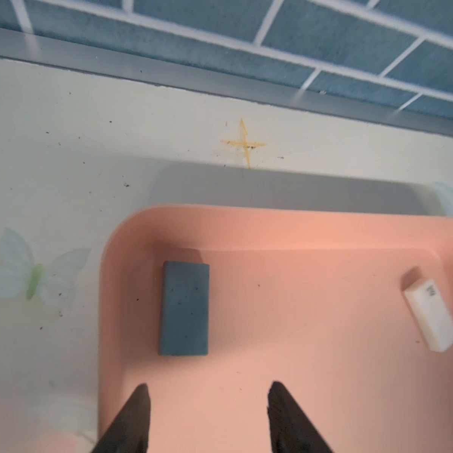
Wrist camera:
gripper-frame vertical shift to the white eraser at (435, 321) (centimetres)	4.3 down
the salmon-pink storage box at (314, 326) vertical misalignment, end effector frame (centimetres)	2.8 down
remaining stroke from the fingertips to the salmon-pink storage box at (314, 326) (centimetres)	5.8
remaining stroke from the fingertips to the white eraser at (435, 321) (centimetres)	7.8
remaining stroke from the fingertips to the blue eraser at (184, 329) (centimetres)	3.6
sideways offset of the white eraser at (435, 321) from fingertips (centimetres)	16.4 right
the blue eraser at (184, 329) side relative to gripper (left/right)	left
